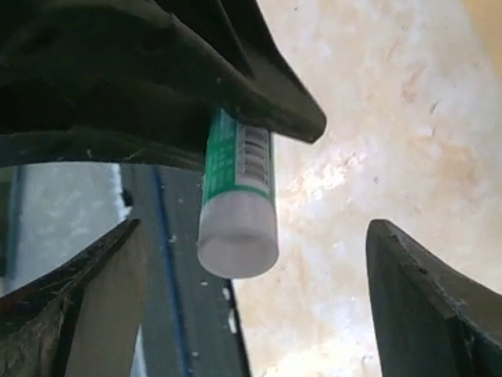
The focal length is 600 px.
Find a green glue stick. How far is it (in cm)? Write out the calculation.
Position in the image: (237, 217)
Opposite edges: (203, 194), (274, 194)
Apparent size = 274 - 203 = 71 px
Physical size ≈ 1.8 cm
Depth = focal length × physical size / apparent size = 600 × 1.8 / 71 = 15.2 cm
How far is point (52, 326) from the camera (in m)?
0.083
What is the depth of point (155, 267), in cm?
45.0
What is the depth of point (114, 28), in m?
0.111
